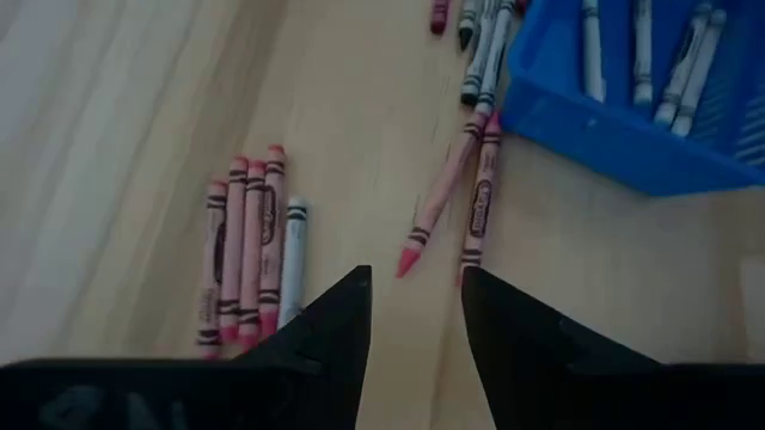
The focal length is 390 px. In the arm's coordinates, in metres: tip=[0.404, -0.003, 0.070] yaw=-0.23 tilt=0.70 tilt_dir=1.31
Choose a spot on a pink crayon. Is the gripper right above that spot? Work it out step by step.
Pink crayon: pixel (442, 189)
Spot straight below the gripper: (404, 313)
Offset right in the image ≈ 0.019 m
Offset up in the image ≈ 0.057 m
Image right, in the arm's axes = (cos(yaw), sin(yaw)) = (cos(-0.23), sin(-0.23)) = (0.974, -0.228)
Image up, in the arm's axes = (-sin(yaw), cos(yaw)) = (0.228, 0.974)
Move = offset right × image right + offset up × image up = 0.019 × (0.974, -0.228) + 0.057 × (0.228, 0.974) = (0.032, 0.051) m
Goal = tip + move = (0.404, -0.003) + (0.032, 0.051) = (0.436, 0.048) m
Length of the move = √(0.032² + 0.051²) = 0.060 m
Lined up (within 0.02 m)? 0.060 ≥ 0.02, so no
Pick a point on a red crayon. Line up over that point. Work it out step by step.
Red crayon: pixel (237, 169)
Spot straight below the gripper: (404, 313)
Offset right in the image ≈ -0.079 m
Offset up in the image ≈ 0.067 m
Image right, in the arm's axes = (cos(yaw), sin(yaw)) = (cos(-0.23), sin(-0.23)) = (0.974, -0.228)
Image up, in the arm's axes = (-sin(yaw), cos(yaw)) = (0.228, 0.974)
Move = offset right × image right + offset up × image up = -0.079 × (0.974, -0.228) + 0.067 × (0.228, 0.974) = (-0.062, 0.083) m
Goal = tip + move = (0.404, -0.003) + (-0.062, 0.083) = (0.342, 0.080) m
Length of the move = √((-0.062)² + 0.083²) = 0.104 m
Already lined up (within 0.02 m)? 0.104 ≥ 0.02, so no
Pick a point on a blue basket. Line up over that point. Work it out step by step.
Blue basket: pixel (606, 135)
Spot straight below the gripper: (404, 313)
Offset right in the image ≈ 0.081 m
Offset up in the image ≈ 0.065 m
Image right, in the arm's axes = (cos(yaw), sin(yaw)) = (cos(-0.23), sin(-0.23)) = (0.974, -0.228)
Image up, in the arm's axes = (-sin(yaw), cos(yaw)) = (0.228, 0.974)
Move = offset right × image right + offset up × image up = 0.081 × (0.974, -0.228) + 0.065 × (0.228, 0.974) = (0.094, 0.045) m
Goal = tip + move = (0.404, -0.003) + (0.094, 0.045) = (0.498, 0.042) m
Length of the move = √(0.094² + 0.045²) = 0.104 m
Already lined up (within 0.02 m)? 0.104 ≥ 0.02, so no
